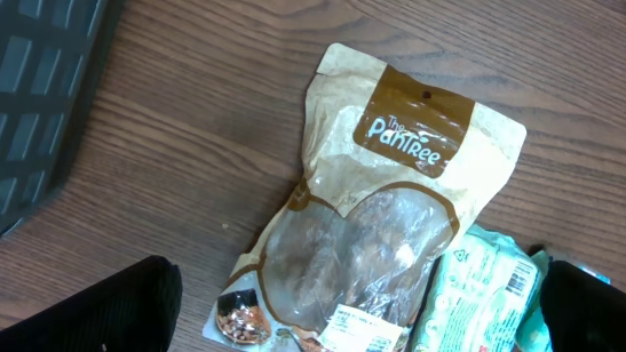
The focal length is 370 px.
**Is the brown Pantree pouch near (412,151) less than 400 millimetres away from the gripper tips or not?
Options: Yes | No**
Yes

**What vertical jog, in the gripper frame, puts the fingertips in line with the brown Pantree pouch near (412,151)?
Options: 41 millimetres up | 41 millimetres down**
41 millimetres down

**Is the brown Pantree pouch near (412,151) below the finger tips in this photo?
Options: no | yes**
no

